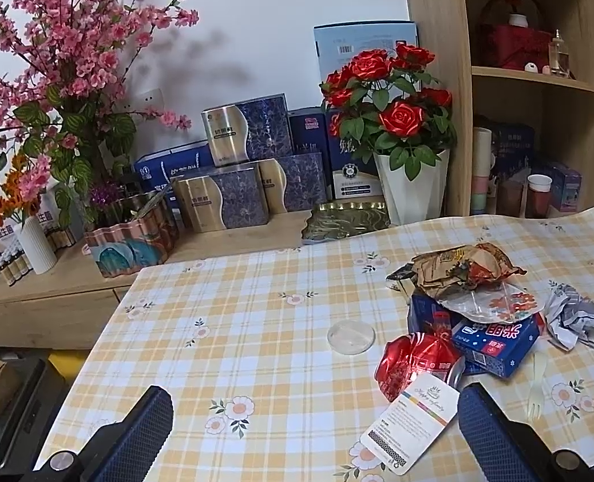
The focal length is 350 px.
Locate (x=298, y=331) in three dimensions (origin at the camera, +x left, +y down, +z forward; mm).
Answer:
(-2, 137, 525)

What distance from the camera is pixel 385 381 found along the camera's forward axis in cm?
37.5

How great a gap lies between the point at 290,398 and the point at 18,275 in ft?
3.929

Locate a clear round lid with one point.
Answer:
(351, 336)

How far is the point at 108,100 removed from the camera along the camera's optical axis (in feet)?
2.814

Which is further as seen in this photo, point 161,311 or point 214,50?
point 214,50

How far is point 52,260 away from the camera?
1.034m

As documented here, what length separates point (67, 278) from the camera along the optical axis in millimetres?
926

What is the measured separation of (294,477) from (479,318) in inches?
11.18

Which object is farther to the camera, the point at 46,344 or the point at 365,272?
the point at 46,344

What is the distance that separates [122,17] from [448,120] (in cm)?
82.4

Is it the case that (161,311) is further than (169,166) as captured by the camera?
No

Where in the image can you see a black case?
(4,423)

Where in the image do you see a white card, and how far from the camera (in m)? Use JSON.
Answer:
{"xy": [408, 423], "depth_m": 0.327}

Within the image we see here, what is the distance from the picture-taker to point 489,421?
80 millimetres

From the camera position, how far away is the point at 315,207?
38.36 inches

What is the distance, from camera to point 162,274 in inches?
29.42

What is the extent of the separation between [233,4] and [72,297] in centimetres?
97.0

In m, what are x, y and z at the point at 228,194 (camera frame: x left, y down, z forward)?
(0.182, -0.126, 0.919)

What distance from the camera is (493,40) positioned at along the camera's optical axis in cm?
72.2
